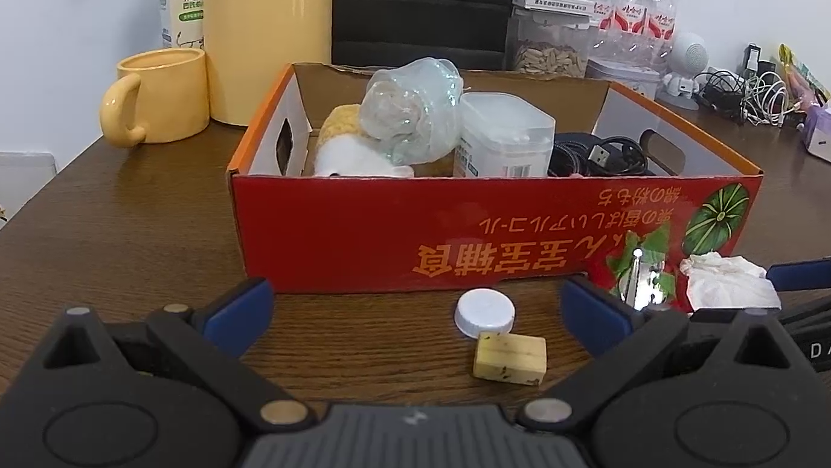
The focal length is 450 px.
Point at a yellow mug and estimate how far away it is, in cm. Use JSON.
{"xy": [156, 99], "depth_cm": 37.4}
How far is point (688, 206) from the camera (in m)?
0.238
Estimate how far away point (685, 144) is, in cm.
33.0
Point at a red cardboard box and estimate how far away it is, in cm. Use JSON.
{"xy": [307, 233], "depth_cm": 20.9}
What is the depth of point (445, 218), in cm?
21.4
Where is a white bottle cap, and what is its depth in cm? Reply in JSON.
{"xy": [482, 309], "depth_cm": 21.6}
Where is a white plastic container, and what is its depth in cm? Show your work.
Position in the image: (505, 135)
Endpoints: (461, 133), (553, 141)
Size in the image = √((553 - 461)² + (141 - 133)²) = 92 px
Physical size ≈ 5.4 cm
Depth = focal length × physical size / size in the image = 450 × 5.4 / 92 = 26.4 cm
